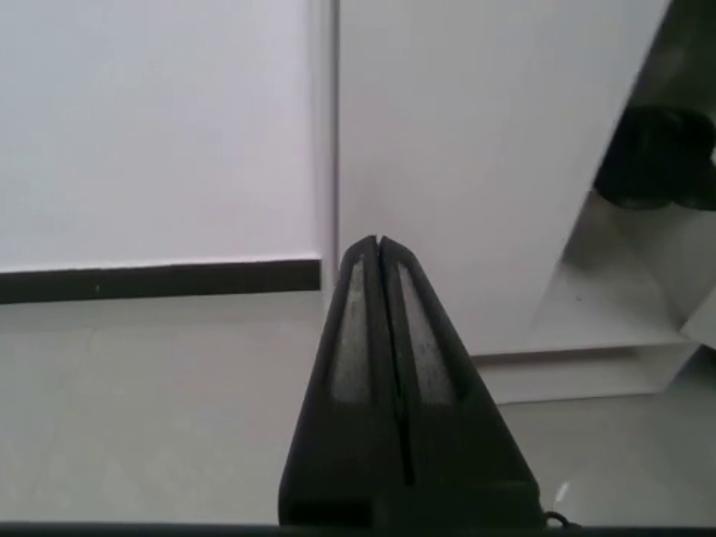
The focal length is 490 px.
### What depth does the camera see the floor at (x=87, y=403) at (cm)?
Its depth is about 57.2 cm.

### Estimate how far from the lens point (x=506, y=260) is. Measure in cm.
Its depth is about 42.6 cm.

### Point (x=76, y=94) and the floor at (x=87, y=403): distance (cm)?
About 35.6 cm.

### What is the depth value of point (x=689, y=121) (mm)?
I'd say 456 mm.

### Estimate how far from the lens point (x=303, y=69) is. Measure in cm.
Depth: 50.7 cm.

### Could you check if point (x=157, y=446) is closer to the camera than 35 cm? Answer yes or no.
No.

